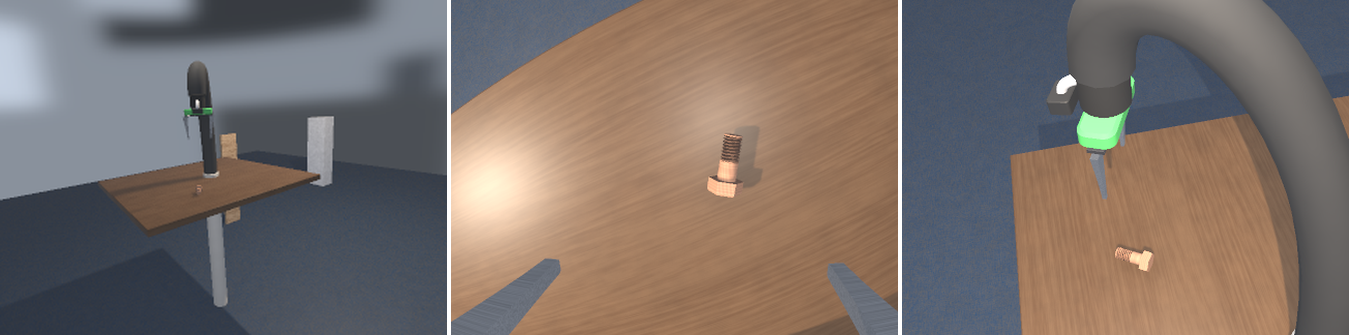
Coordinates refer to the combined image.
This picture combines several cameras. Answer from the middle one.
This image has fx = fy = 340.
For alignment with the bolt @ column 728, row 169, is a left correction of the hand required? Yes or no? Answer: no
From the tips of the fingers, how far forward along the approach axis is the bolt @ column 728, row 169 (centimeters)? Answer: 22.8cm
